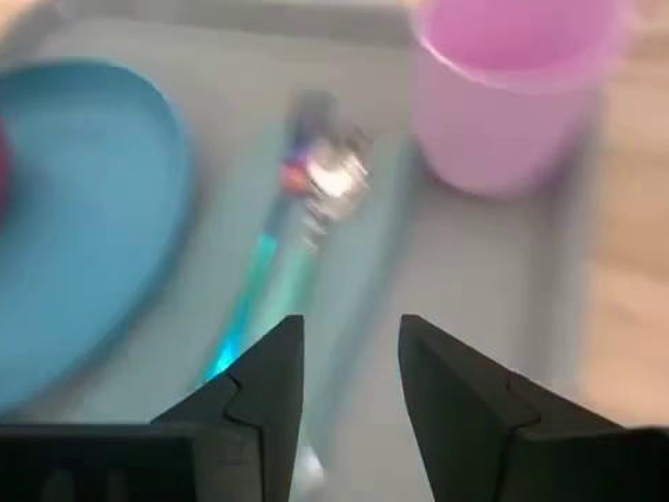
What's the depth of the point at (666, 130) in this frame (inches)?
10.9

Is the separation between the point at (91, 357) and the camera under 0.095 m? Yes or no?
no

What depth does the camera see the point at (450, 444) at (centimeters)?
7.7

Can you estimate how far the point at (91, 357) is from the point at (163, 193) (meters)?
0.109

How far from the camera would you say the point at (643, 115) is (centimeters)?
28.3

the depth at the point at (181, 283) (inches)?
10.2

